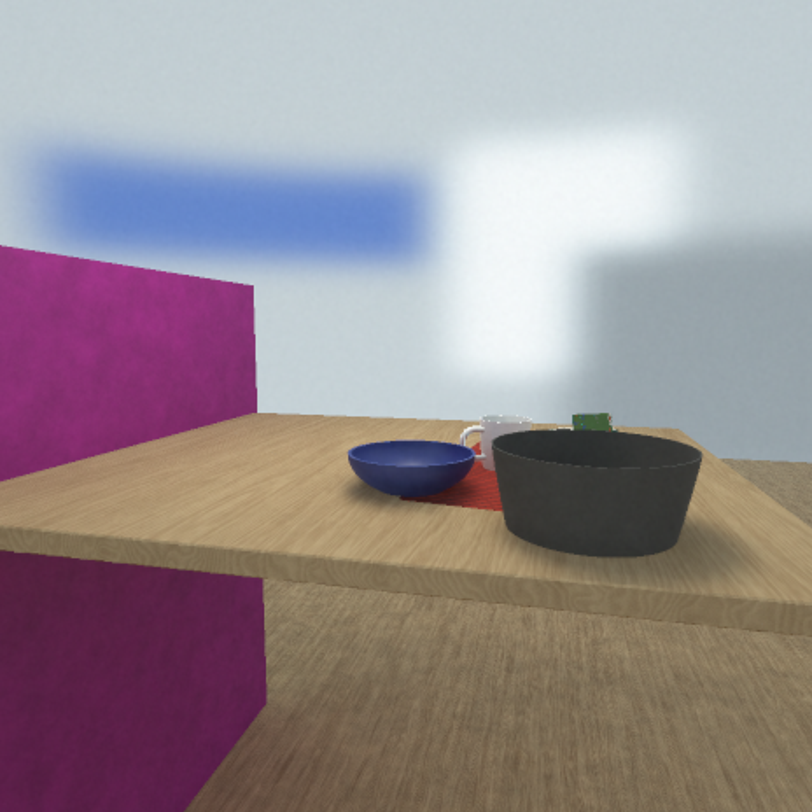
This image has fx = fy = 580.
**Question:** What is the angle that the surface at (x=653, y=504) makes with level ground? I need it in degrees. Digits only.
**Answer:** 79

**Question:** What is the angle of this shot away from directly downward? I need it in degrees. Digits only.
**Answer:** 83

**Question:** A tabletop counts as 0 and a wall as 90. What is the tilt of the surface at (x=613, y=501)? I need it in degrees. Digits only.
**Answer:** 79

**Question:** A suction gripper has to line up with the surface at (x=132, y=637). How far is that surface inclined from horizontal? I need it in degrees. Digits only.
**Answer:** 90

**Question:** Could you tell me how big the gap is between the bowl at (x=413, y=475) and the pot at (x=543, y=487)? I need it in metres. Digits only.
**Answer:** 0.065

